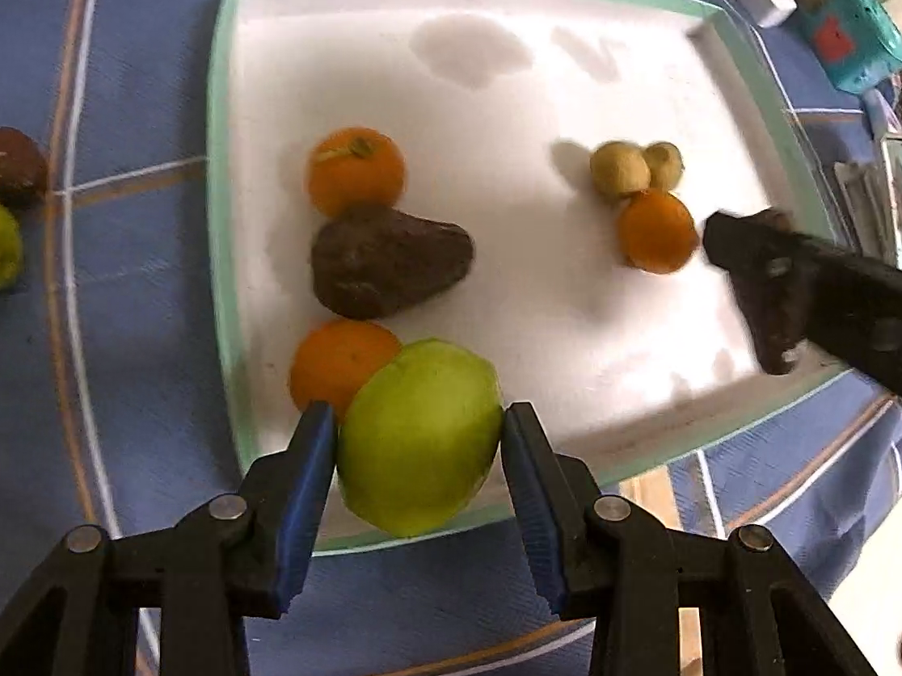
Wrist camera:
measured distance the tray seen at (496, 73) to the brown fruit seen at (7, 167) (inches) = 8.8
the tray z-depth (inches) = 8.6
the green fruit seen at (420, 434) est. width (inches) = 1.5
